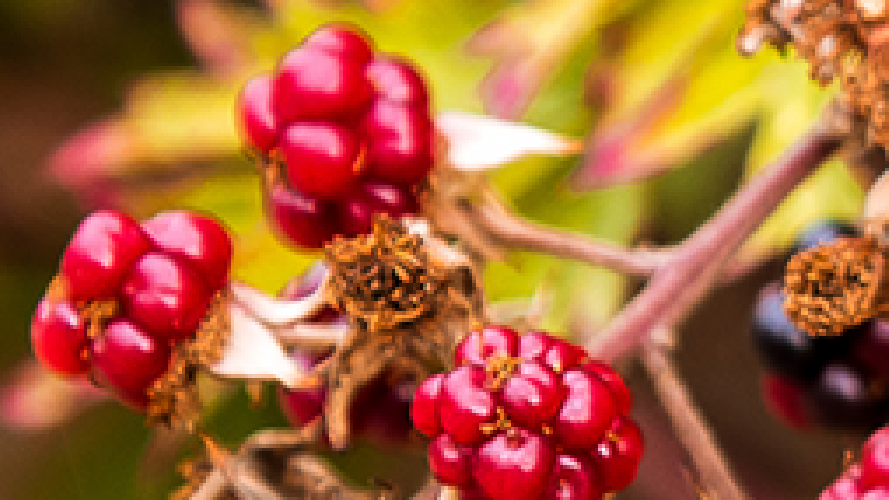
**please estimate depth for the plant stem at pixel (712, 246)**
0.172 m

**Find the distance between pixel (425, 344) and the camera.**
0.168 m

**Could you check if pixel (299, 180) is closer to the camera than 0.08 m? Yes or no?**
no

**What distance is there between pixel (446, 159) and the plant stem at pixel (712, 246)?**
0.018 m

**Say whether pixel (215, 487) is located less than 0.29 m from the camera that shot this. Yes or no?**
yes

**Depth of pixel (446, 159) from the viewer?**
0.175 m

